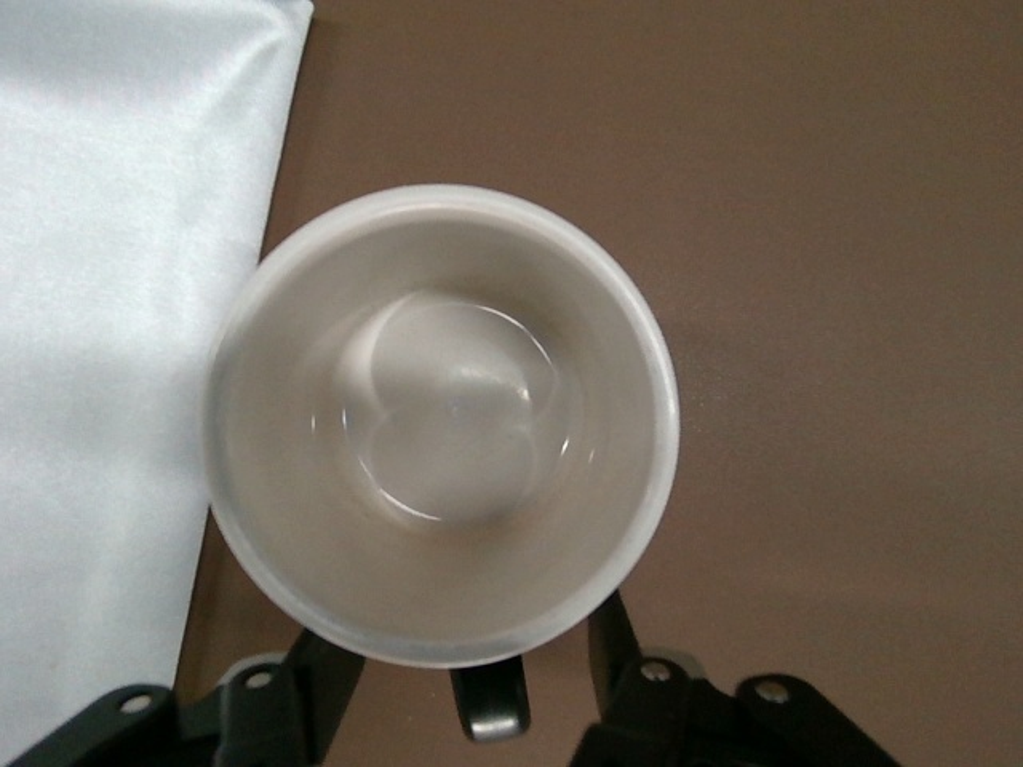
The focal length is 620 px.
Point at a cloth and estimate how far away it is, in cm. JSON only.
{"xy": [144, 111], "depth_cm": 19.8}
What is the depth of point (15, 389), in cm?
19.6
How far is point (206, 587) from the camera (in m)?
0.20
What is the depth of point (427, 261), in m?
0.16
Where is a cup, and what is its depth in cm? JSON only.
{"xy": [441, 403], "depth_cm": 20.4}
